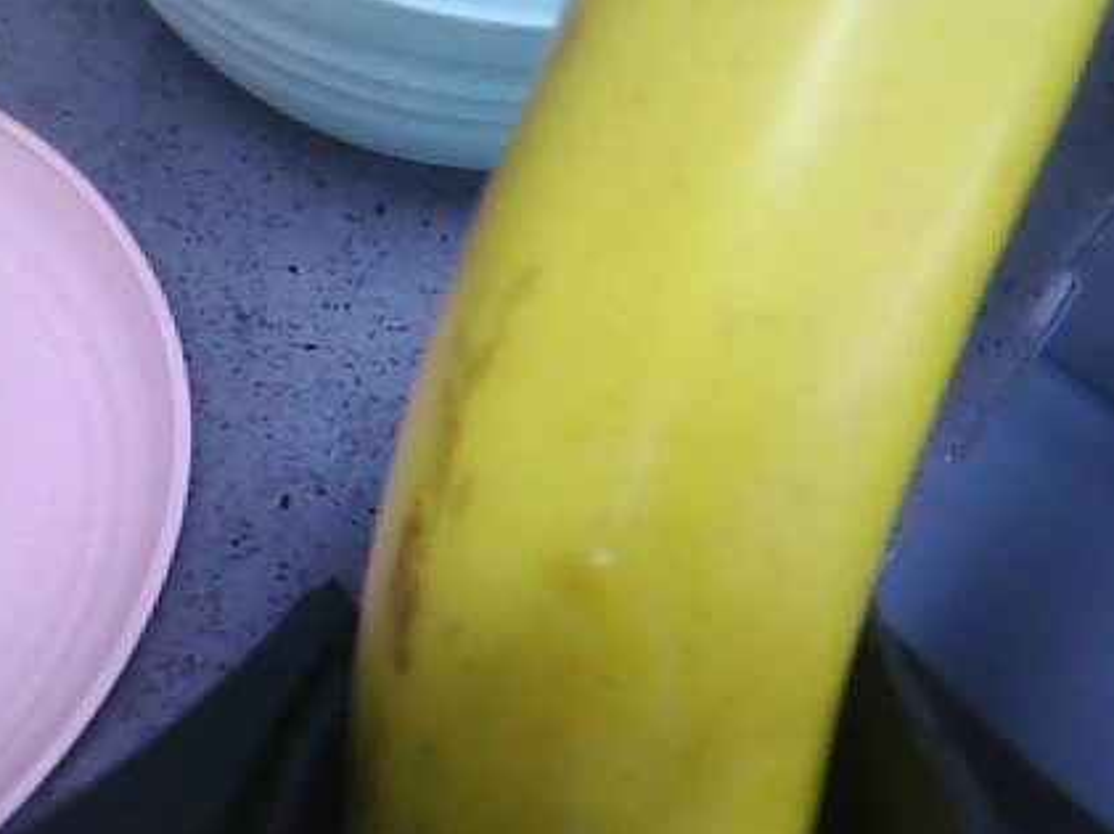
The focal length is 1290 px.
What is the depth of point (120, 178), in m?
0.305
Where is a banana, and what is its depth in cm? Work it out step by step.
Location: (760, 184)
Edge pixels: (427, 357), (895, 510)
Size in pixels = √((895 − 427)² + (510 − 357)²) = 492 px
Physical size ≈ 3.6 cm
Depth = focal length × physical size / size in pixels = 1290 × 3.6 / 492 = 9.4 cm
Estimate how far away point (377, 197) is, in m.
0.317
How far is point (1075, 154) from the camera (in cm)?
37.5
